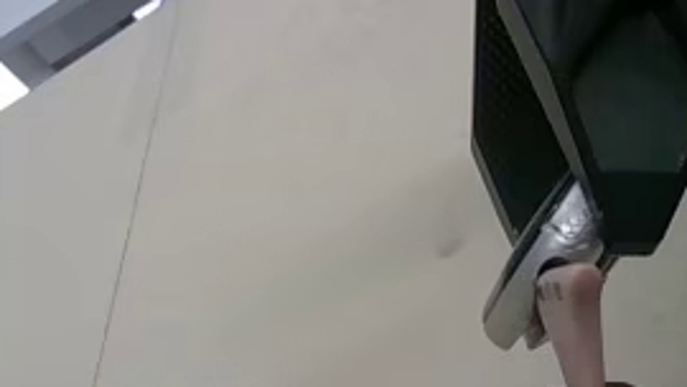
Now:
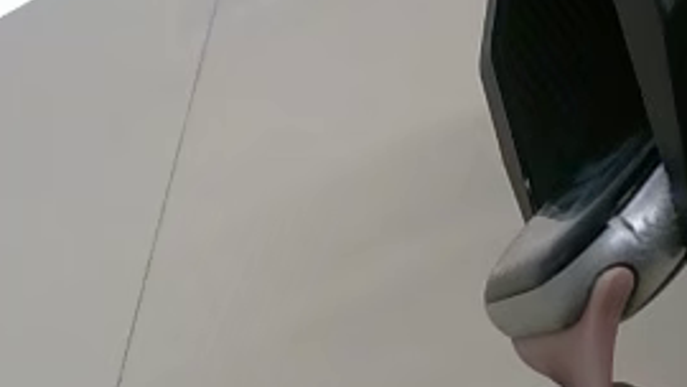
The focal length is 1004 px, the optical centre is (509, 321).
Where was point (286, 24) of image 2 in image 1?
[222, 128]
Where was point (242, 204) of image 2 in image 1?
[185, 303]
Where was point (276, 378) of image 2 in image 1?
out of view
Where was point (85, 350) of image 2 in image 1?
out of view
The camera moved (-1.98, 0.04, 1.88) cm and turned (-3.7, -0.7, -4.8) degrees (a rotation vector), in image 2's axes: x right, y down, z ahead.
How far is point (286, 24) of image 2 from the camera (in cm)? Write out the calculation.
Match in image 1: (222, 128)
Lens distortion: small
With the camera's turn undone = (222, 128) rotated by (3.7, 0.7, 4.8) degrees = (251, 37)
Shift in x = 251 - 286 = -35 px
Pixels from centre = 251 - 509 = -258 px
Depth = (focal length * move right - pixels from centre * move ahead) / shift = (1004 * (-1.98) - (-258) * 1.88) / (-35) = (-1987.92 - (-485.04)) / (-35) = -1502.88 / (-35) = 42.9 cm
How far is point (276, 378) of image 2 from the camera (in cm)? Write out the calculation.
Match in image 1: out of view, so can't triangulate
Depth ~ 27.9 cm
